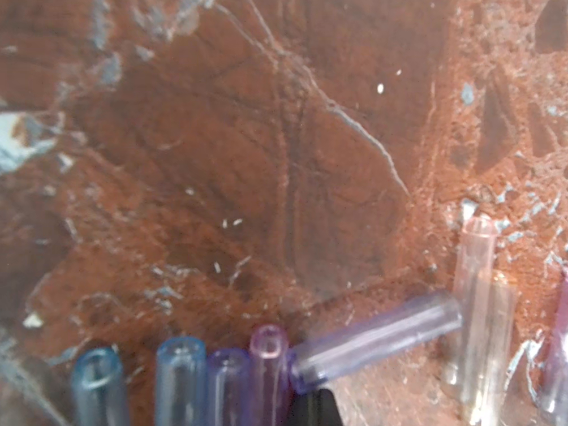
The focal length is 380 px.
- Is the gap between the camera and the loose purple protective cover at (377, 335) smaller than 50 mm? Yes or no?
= no
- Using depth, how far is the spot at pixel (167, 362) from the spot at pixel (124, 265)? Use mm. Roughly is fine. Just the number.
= 21
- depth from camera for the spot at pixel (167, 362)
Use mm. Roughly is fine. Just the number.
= 84
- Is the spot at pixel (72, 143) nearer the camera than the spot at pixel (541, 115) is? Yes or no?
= yes
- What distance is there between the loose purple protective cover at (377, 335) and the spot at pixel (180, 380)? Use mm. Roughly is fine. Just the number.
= 49
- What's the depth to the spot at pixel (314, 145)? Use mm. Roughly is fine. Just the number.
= 89
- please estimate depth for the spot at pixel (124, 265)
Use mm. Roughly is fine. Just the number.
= 81
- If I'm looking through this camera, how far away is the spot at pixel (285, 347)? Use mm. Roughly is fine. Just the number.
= 92
